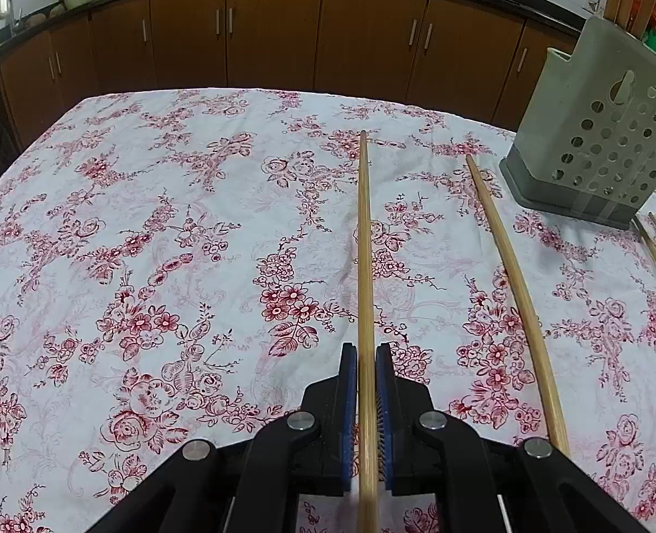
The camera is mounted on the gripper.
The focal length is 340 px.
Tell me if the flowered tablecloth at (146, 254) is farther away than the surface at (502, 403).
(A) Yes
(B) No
(A)
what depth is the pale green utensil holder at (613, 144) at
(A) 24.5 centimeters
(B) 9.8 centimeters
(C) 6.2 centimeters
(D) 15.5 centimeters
(D)
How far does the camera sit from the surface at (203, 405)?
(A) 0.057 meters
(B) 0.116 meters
(B)
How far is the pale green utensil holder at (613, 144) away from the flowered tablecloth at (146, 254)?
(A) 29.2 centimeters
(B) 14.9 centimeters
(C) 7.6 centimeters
(A)
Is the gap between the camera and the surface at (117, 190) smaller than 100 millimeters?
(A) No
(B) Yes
(A)
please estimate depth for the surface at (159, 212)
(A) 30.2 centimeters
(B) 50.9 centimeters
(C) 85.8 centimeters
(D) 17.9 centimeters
(D)
